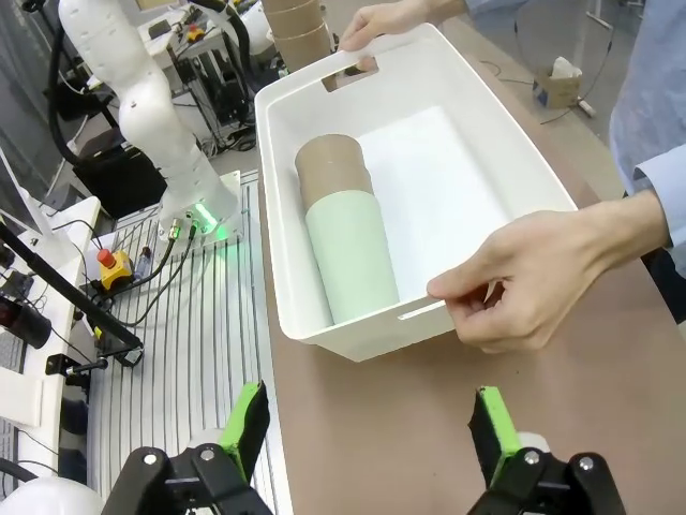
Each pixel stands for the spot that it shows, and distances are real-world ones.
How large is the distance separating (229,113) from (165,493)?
8.612 ft

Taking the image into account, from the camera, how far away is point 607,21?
273.9 cm

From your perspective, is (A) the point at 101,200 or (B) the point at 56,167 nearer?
(A) the point at 101,200

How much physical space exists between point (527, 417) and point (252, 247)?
25.85 inches

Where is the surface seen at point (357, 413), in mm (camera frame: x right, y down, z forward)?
(18, 183, 469)

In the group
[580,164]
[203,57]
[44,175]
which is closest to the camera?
[580,164]

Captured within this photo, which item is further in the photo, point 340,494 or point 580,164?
point 580,164

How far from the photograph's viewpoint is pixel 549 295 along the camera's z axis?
22.0cm

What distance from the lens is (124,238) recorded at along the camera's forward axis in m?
0.962

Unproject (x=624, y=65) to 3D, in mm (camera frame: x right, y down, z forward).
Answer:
(2331, -1697, 2233)

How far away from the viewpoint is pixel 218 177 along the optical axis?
856 millimetres

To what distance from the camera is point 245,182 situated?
3.194 feet

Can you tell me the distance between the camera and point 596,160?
175.6 cm

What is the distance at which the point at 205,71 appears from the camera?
7.011 ft

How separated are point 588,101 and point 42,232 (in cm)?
292.2

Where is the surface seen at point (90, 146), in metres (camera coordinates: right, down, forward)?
(-1.598, -0.786, 1.971)

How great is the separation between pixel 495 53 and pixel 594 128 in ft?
3.675

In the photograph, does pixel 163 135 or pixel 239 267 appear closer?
pixel 163 135

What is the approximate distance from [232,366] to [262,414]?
2.027ft

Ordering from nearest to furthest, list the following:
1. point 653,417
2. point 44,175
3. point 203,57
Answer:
point 653,417 → point 203,57 → point 44,175

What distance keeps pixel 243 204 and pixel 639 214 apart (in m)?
0.858

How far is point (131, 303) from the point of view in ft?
2.737

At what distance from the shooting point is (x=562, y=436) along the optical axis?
15.40 inches
